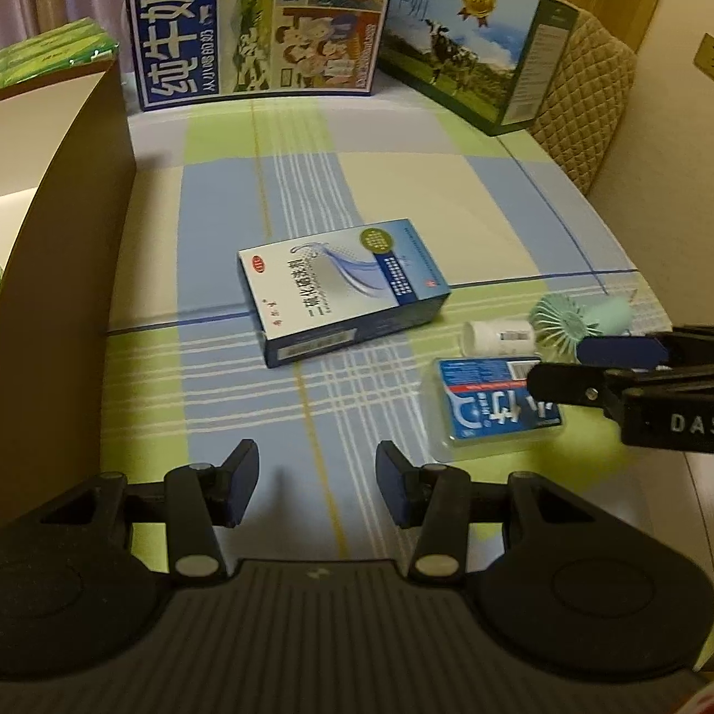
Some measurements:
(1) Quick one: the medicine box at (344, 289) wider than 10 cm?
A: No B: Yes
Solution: A
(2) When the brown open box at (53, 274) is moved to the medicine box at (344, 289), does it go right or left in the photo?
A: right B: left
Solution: A
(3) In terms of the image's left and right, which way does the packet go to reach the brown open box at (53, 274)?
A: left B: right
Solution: A
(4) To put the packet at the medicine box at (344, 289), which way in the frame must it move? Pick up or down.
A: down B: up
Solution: B
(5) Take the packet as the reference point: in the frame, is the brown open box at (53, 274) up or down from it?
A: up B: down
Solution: A
